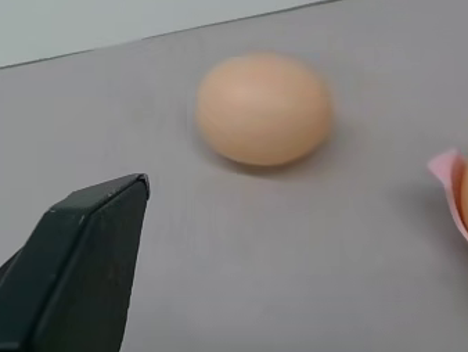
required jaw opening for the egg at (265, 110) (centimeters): 5.0
